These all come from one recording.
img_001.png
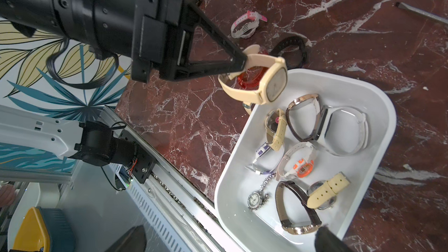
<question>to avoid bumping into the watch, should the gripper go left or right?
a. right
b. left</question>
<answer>b.</answer>
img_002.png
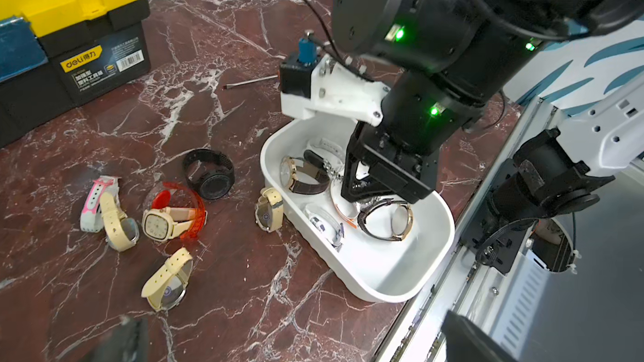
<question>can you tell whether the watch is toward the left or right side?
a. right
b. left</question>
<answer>b.</answer>
